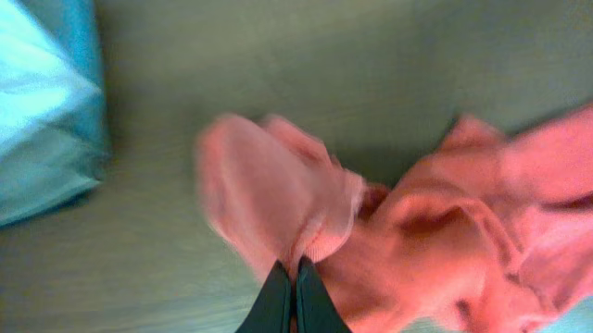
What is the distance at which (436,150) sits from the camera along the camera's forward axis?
28.2 cm

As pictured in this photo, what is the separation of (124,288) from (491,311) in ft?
1.138

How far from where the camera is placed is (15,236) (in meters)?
0.345

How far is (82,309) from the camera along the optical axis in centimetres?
31.8

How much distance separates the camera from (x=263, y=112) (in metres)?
0.316

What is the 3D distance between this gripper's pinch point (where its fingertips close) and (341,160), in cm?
20.9

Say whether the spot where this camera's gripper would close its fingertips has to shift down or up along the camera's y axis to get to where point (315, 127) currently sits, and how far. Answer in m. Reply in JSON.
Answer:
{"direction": "up", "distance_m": 0.074}

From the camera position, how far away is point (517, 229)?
25.1 centimetres

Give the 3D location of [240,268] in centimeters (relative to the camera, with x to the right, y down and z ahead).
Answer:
(-5.7, 10.0, 29.7)

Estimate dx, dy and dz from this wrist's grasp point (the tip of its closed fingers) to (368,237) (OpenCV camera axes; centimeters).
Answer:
(6.0, 2.5, 15.8)

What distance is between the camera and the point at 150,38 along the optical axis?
1.158 feet

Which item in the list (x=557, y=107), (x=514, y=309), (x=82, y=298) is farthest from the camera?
(x=82, y=298)

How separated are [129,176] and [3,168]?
0.362 feet

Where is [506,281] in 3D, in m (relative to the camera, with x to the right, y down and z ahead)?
(0.169, 0.093, 0.241)

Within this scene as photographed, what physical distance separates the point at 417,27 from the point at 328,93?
111 mm

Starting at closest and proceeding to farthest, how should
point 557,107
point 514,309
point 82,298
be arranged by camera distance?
point 514,309 < point 557,107 < point 82,298

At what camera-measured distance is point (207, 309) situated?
29.7 cm

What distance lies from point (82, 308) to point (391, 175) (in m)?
0.353

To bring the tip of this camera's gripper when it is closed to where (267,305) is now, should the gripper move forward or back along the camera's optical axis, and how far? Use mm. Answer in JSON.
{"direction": "back", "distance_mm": 31}

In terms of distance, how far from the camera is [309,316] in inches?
2.37

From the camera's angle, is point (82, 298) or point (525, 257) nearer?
point (525, 257)

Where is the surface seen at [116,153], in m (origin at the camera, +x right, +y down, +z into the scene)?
(-0.206, -0.016, 0.340)

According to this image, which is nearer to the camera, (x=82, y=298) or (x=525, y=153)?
(x=525, y=153)

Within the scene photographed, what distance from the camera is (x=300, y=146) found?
0.942 ft

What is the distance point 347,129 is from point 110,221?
10.80 inches

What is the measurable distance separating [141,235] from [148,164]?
0.253 ft

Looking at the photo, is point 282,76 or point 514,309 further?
point 282,76
